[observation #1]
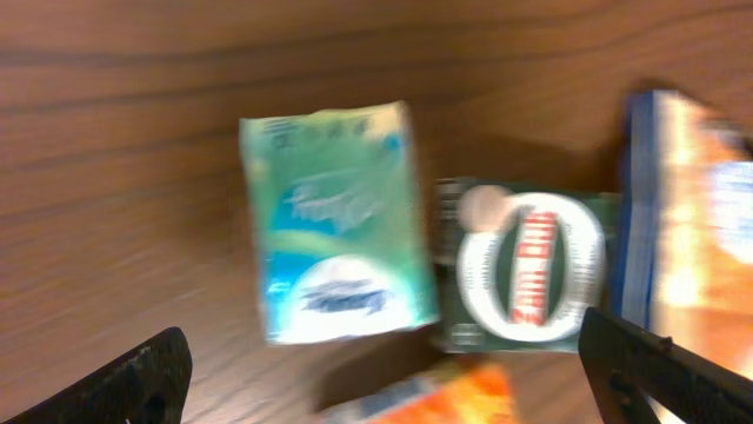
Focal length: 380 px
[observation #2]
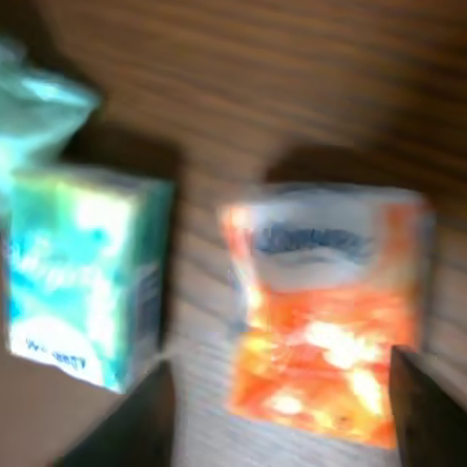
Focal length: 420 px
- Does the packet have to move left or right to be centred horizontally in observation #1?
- left
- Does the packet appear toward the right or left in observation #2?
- right
